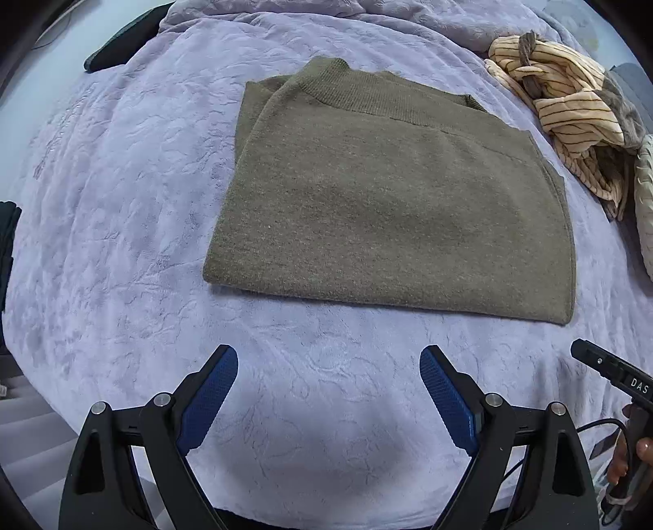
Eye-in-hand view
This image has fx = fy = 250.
I'd like the distance from the camera to the point at (173, 208). No need to be exact.
Approx. 18cm.

Quick one: depth of the point at (242, 187)? No need to be exact.
Approx. 19cm.

Depth reading at the point at (195, 150)? No need to be exact.
Approx. 20cm.

Measure how far the olive-green sweater located at (387, 203) and the lavender plush blanket located at (122, 224) are from each other. No need to be exact.
Approx. 24cm.

please estimate depth for the olive-green sweater located at (387, 203)
No need to be exact.
Approx. 20cm.

Tell me how far into the scene the point at (494, 146) sits, measured from the camera. No need to be exact.
Approx. 22cm.

